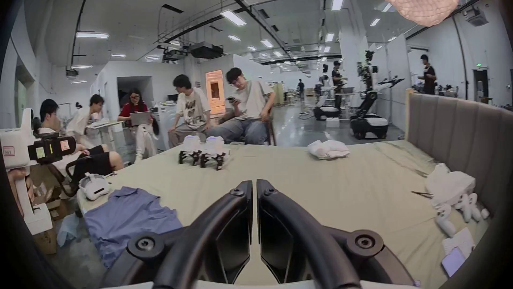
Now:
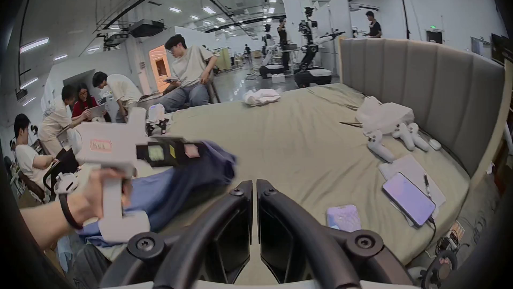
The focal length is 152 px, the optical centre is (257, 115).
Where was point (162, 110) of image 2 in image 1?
[222, 143]
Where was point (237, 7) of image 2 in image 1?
[293, 43]
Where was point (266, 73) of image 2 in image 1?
[321, 115]
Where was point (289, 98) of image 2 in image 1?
[358, 155]
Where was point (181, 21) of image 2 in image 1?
[239, 49]
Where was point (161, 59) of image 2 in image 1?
[216, 83]
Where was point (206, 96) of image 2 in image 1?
[264, 134]
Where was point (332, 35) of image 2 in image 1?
[392, 82]
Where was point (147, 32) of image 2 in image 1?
[206, 54]
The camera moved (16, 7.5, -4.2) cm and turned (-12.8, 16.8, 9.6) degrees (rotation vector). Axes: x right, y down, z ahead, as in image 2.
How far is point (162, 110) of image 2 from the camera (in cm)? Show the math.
In image 1: (222, 143)
Lens distortion: too large to triangulate
Depth ≈ 89.8 cm
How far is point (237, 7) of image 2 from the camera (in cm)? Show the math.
In image 1: (293, 43)
Lens distortion: too large to triangulate
Depth ≈ 634.8 cm
